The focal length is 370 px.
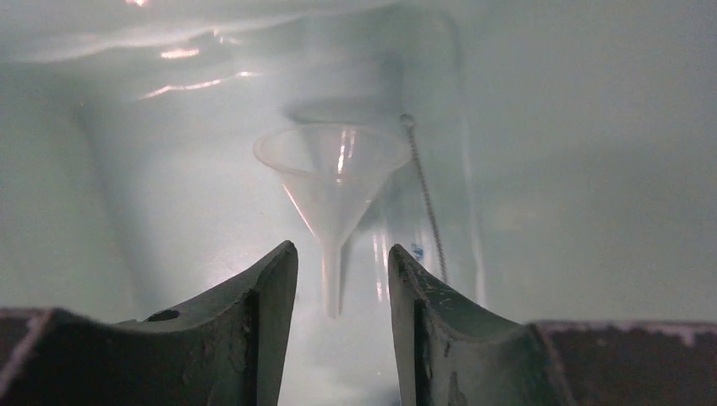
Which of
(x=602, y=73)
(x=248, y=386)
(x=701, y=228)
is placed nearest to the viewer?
(x=248, y=386)

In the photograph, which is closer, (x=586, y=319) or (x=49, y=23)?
(x=49, y=23)

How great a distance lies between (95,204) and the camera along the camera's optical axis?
17.5 cm

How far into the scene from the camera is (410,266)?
4.43 inches

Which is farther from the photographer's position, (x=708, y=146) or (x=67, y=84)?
(x=708, y=146)

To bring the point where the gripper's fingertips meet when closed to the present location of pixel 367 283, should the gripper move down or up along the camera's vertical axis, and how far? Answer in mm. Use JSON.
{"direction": "down", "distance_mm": 25}

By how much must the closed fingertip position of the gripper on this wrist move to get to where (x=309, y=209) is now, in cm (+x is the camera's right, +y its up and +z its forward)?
(-1.7, 1.6, 2.6)

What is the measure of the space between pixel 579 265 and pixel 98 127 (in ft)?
0.880

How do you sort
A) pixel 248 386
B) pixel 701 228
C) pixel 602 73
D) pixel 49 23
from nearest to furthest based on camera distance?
pixel 248 386 → pixel 49 23 → pixel 602 73 → pixel 701 228

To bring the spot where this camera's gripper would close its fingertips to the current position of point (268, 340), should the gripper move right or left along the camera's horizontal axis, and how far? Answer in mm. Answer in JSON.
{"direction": "left", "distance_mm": 19}

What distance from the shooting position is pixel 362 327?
20.3 centimetres

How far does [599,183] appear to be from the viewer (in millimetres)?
206

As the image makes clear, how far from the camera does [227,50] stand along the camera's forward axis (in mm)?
168

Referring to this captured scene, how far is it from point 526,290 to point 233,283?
183mm

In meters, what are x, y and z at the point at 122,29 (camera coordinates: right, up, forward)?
(-0.106, 0.079, 0.162)

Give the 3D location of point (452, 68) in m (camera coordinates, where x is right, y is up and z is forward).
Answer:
(0.048, 0.068, 0.183)

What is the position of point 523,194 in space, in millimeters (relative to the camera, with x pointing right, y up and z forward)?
(93, 6, 203)

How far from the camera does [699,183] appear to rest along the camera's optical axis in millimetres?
214

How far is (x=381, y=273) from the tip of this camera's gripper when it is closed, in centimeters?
5.5

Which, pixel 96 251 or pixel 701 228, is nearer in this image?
pixel 96 251

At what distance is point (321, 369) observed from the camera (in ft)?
0.681

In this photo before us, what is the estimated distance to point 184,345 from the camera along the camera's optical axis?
0.054 m

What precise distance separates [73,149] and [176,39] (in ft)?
0.231

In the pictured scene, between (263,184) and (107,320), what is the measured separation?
0.109 meters

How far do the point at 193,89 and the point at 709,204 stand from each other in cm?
29.8

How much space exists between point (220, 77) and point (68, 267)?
120mm

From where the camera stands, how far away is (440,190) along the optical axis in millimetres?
196
